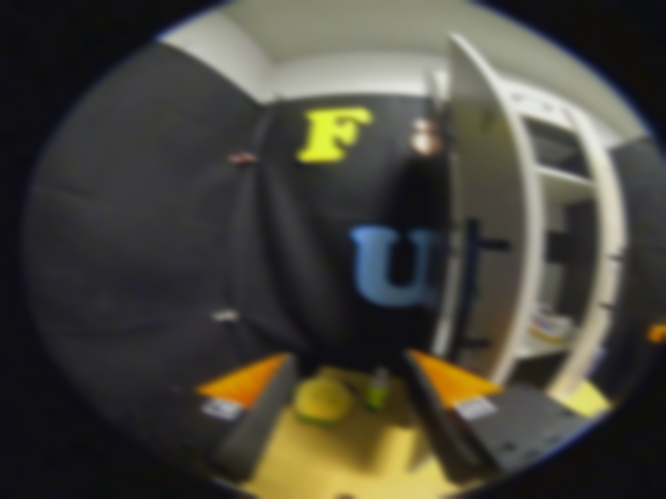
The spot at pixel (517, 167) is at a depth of 0.120 m.
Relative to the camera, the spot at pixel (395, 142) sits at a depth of 0.739 m.
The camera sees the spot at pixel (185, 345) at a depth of 0.555 m.
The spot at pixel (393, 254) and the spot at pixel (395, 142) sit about 0.496 m from each other.
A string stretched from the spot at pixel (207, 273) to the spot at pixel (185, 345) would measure 0.303 m.
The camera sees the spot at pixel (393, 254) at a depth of 0.743 m.
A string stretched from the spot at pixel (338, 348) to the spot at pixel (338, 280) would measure 0.318 m.
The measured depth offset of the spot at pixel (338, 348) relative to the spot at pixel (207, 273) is 0.117 m.
